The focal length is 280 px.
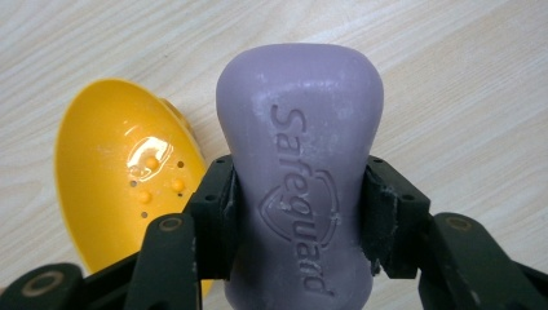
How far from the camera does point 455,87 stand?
8.11 inches

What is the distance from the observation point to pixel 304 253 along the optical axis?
3.15 inches

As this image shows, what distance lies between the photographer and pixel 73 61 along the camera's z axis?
0.200 meters

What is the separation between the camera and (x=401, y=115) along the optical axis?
0.204 m

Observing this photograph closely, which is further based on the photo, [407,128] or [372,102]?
[407,128]

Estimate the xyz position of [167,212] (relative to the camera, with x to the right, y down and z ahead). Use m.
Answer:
(-0.066, 0.035, 0.172)

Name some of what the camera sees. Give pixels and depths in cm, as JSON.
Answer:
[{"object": "yellow soap dish", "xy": [120, 181], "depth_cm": 17.1}, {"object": "lilac soap bar", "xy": [300, 175], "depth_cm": 7.5}]

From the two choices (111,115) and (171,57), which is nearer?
(111,115)

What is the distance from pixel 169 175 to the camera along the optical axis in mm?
171

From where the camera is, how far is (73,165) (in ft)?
0.490

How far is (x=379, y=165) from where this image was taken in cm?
8.9

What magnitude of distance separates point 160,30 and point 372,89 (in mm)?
183

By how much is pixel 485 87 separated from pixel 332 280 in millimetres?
207

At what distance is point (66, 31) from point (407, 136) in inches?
10.15

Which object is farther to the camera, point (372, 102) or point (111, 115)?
point (111, 115)

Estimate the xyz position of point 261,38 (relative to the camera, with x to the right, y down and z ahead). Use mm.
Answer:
(-9, -85, 203)

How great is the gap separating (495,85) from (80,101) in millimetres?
274

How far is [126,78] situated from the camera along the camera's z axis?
0.200m
